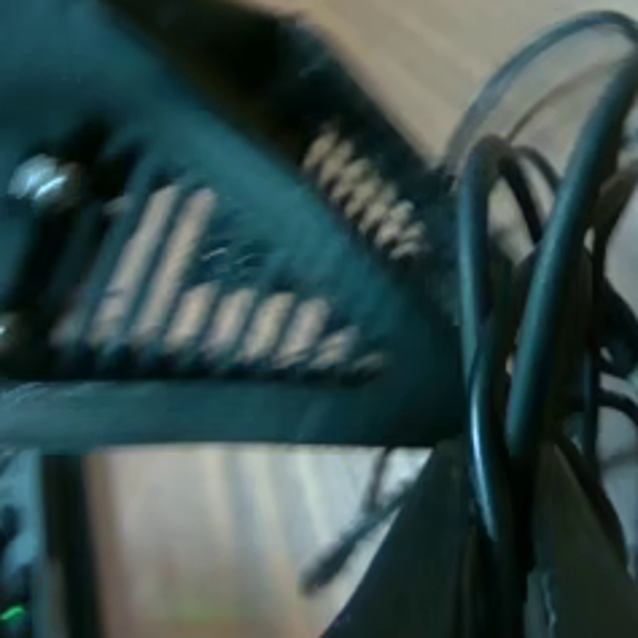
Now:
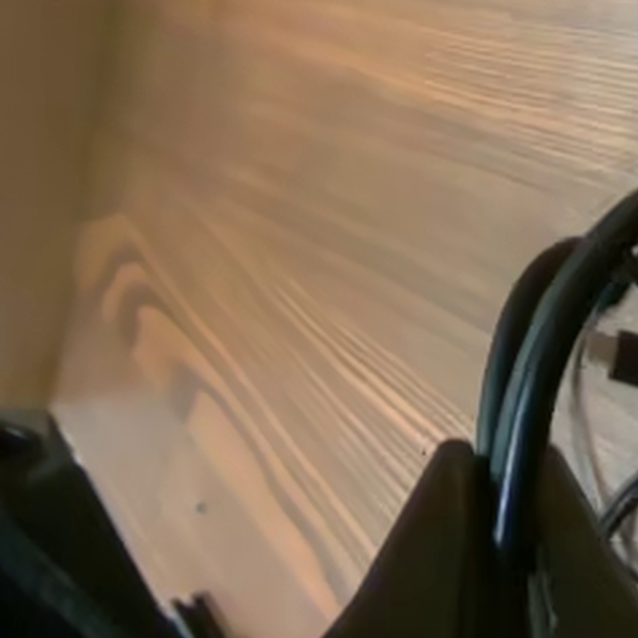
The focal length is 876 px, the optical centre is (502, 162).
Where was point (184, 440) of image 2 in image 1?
hidden
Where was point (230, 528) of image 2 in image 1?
hidden
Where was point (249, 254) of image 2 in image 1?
hidden
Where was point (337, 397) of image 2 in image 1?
hidden
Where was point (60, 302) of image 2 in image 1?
hidden
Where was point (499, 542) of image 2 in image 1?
on the gripper
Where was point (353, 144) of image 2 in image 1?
out of view
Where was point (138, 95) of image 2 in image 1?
out of view
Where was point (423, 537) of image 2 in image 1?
on the gripper
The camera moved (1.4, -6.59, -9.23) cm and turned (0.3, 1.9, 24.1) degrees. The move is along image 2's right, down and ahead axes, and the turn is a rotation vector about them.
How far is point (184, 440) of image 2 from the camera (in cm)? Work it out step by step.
Match in image 1: hidden, so can't triangulate
Depth by eye ≈ 60.4 cm
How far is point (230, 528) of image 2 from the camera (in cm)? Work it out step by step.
Match in image 1: hidden, so can't triangulate
Depth by eye ≈ 53.9 cm
